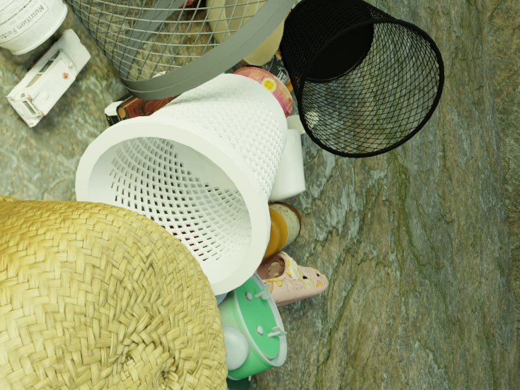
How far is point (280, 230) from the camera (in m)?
0.861
